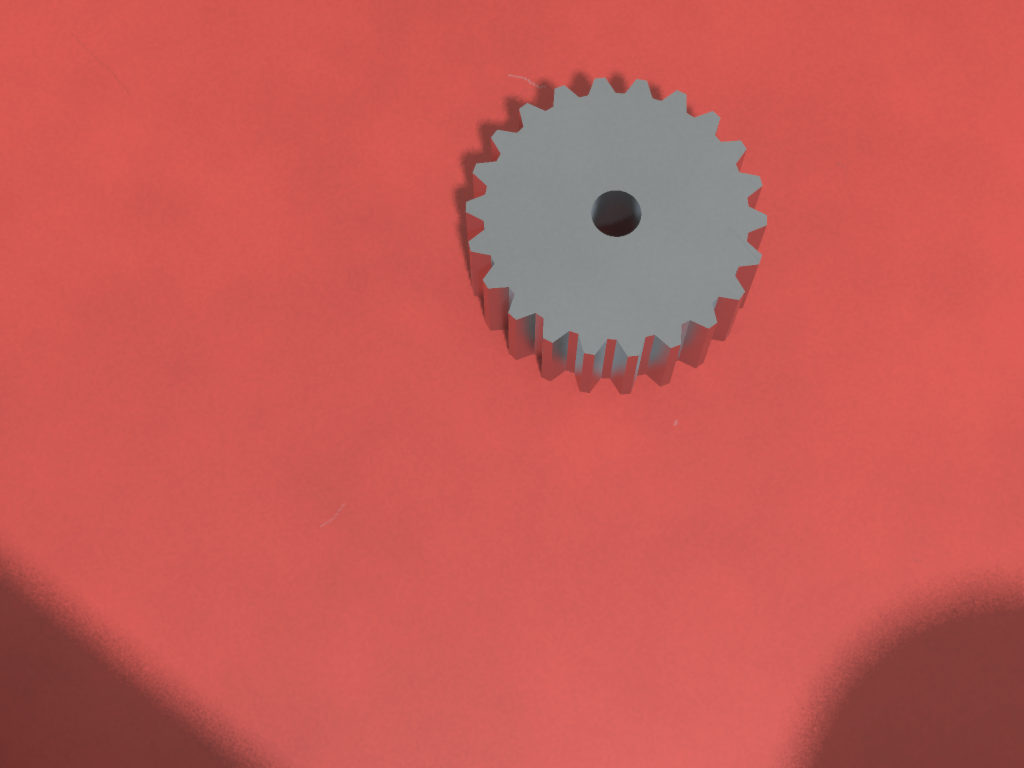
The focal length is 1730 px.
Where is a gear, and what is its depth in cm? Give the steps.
Pixel: (617, 190)
Opposite edges: (467, 232), (760, 240)
Apparent size = sqrt((760 - 467)^2 + (240 - 232)^2) = 293 px
True size: about 5.2 cm
Distance from the camera = focal length * true size / apparent size = 1730 * 5.2 / 293 = 30.7 cm
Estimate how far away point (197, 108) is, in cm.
33.1
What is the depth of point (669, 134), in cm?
30.4
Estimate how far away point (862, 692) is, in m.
0.298
